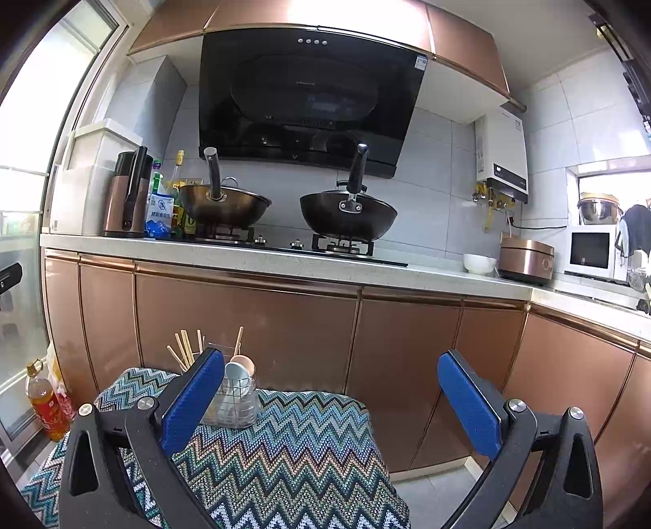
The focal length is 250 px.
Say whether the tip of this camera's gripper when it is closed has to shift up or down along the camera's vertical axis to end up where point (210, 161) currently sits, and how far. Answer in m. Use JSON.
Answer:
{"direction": "up", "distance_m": 0.290}

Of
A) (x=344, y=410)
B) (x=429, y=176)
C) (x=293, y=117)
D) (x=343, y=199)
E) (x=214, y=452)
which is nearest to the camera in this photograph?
(x=214, y=452)

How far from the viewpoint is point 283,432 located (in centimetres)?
41.5

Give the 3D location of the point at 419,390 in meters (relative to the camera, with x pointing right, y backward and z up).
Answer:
(0.248, -0.628, -0.318)

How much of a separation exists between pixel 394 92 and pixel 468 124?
25.30 inches

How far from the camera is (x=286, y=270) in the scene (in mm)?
525

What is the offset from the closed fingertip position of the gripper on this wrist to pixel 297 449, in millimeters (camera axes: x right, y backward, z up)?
(-62, -248, -276)

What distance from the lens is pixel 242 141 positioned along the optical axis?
36.08 inches

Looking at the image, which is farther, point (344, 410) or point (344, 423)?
point (344, 410)

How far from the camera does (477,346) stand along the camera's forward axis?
0.636 meters

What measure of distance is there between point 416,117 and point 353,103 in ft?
1.834

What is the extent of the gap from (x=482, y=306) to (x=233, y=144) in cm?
111.5

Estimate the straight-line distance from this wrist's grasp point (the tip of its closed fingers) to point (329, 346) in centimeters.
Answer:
46.0

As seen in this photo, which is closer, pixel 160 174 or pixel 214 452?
pixel 214 452

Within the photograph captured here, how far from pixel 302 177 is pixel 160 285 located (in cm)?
77.3

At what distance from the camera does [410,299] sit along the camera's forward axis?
0.580 metres

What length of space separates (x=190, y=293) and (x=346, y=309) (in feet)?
1.197

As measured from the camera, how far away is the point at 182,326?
52.2 centimetres

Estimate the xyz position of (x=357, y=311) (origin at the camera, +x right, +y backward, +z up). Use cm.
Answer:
(6.1, -56.8, -7.9)

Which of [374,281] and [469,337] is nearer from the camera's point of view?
[374,281]

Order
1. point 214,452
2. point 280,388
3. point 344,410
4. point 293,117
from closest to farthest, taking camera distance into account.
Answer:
point 214,452 < point 344,410 < point 280,388 < point 293,117

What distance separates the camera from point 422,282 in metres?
0.569

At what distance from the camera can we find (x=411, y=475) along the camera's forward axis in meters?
0.708

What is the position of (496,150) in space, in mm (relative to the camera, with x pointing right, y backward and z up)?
(876, -987, 671)

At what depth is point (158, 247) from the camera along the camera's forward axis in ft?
1.577

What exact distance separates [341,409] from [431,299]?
0.339m

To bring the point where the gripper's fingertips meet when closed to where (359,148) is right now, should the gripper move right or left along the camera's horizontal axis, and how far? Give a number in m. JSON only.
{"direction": "right", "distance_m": 0.058}
